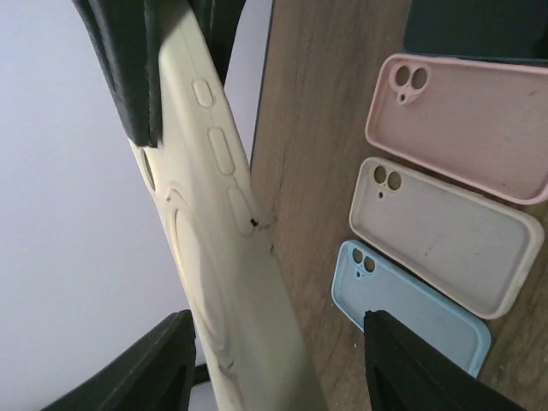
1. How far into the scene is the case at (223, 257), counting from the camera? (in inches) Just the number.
2.9
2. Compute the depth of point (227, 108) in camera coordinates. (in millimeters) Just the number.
76
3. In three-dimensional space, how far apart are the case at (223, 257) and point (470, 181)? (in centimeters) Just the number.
21.0
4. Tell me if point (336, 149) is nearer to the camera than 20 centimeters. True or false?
False.
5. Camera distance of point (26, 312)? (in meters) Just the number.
0.493
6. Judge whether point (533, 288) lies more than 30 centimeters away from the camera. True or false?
False.
